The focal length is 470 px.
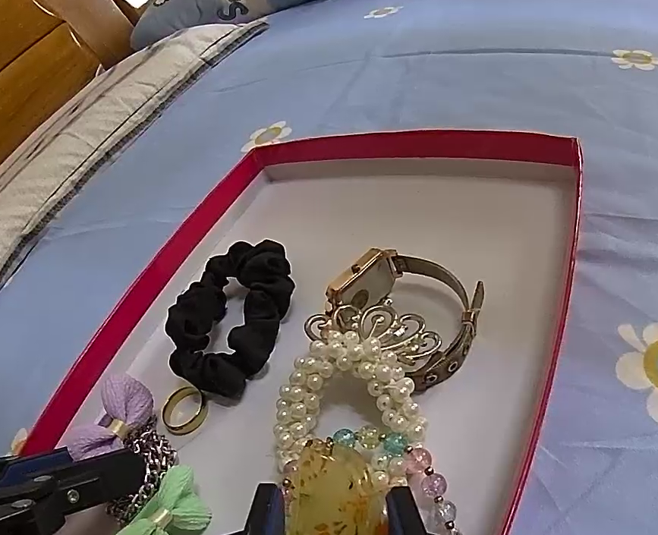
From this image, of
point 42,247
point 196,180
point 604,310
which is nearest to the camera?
point 604,310

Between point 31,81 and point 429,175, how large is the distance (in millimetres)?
926

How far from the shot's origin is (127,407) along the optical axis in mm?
188

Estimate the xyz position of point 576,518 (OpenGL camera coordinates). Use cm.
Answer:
(7.7, -7.2, -11.3)

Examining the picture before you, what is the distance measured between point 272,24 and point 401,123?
54.3 centimetres

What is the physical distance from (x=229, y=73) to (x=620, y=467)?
0.622m

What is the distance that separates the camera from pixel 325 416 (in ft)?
0.555

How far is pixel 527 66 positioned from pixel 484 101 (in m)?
0.070

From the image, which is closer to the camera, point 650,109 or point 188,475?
point 188,475

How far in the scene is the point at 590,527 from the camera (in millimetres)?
109

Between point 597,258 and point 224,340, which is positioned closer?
point 597,258

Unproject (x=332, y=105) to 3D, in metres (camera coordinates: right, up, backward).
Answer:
(0.003, 0.142, -0.388)

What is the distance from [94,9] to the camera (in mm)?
886

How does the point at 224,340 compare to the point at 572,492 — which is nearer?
the point at 572,492

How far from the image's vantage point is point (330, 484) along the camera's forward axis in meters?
0.123

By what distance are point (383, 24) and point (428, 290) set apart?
1.453 ft

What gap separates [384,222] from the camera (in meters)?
0.249

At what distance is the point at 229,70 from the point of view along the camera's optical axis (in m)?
0.610

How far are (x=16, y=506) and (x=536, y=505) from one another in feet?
0.533

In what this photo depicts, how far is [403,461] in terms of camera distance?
0.131m

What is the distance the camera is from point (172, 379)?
0.718ft

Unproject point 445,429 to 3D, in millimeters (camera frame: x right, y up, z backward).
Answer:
(41, -55, -152)

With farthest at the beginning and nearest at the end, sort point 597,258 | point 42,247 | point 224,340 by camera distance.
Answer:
point 42,247, point 224,340, point 597,258
